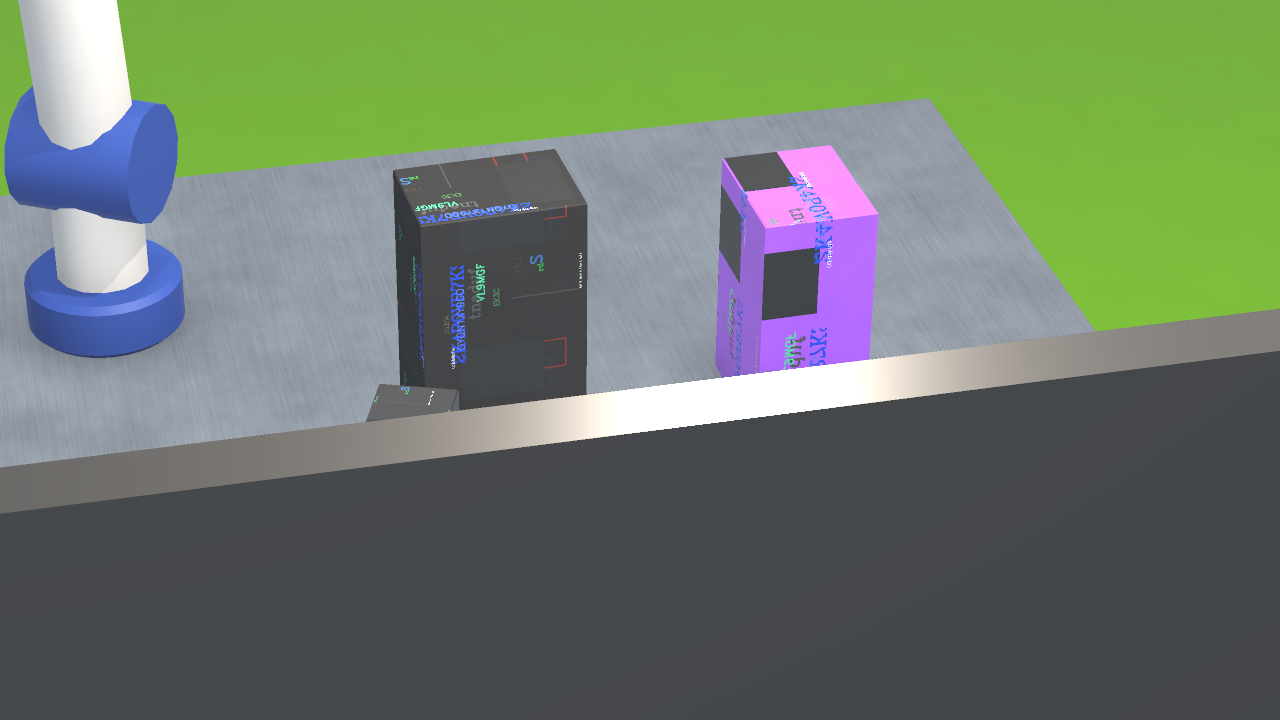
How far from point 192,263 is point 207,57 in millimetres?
1664

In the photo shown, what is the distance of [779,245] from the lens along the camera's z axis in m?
1.648

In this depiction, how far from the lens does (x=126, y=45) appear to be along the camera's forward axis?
3.518 metres

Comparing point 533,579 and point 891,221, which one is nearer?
point 533,579

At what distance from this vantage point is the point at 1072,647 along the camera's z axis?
842mm

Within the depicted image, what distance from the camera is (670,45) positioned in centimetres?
353.8

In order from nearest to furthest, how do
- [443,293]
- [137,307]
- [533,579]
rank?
[533,579], [443,293], [137,307]

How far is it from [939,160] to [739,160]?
1.074 ft

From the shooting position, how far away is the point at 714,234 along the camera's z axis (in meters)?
1.911

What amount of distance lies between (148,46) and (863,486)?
282.1 centimetres

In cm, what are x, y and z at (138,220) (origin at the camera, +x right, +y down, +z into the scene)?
(-28.7, -8.0, 173.7)

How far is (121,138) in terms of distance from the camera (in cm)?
171.4

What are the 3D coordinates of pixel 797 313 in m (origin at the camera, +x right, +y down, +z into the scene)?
(0.087, -0.026, 1.675)

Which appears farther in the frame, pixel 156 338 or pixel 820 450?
pixel 156 338

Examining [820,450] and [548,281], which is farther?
[548,281]

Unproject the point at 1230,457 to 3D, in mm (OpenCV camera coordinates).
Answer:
(160, 26, 820)

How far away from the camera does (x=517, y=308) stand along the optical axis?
1627 millimetres

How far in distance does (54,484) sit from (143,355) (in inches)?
41.23

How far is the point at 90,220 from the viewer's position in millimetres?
1746

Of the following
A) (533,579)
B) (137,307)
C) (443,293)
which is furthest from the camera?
(137,307)

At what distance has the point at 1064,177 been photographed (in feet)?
10.764

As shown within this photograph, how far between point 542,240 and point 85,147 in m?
0.289

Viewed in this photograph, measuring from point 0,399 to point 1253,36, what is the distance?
217.7 cm
